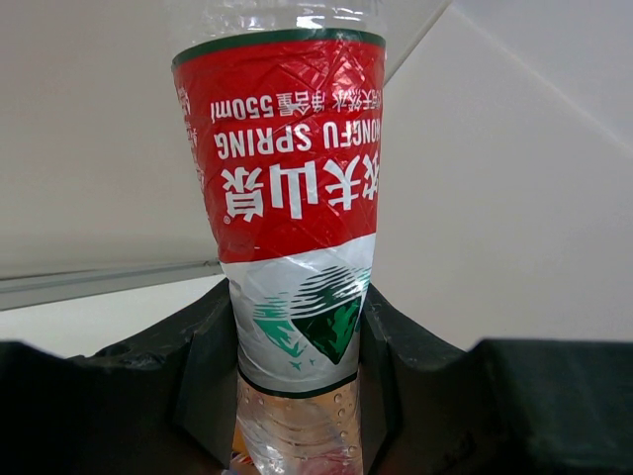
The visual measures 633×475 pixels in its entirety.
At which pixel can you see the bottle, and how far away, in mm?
(297, 179), 93 mm

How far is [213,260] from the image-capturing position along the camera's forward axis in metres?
0.734

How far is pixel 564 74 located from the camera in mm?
452

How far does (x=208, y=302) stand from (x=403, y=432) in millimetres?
67

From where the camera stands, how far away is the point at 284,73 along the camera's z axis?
8.5cm

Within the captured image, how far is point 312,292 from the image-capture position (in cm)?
10.2

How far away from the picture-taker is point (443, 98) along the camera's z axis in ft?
1.774

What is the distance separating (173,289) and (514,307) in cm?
50.0

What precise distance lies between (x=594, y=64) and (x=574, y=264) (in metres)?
0.229

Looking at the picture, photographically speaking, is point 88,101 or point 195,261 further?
point 195,261

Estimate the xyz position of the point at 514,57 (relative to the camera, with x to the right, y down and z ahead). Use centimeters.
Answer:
(24.9, -23.0, 48.2)

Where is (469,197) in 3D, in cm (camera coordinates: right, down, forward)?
(20.8, -5.9, 52.7)

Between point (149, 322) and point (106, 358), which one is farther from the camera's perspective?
point (149, 322)

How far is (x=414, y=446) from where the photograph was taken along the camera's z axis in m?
0.063

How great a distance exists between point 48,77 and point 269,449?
1.131 ft

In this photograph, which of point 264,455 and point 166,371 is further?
point 264,455

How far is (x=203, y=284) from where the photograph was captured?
66.9cm

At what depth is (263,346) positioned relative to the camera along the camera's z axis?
0.109 meters
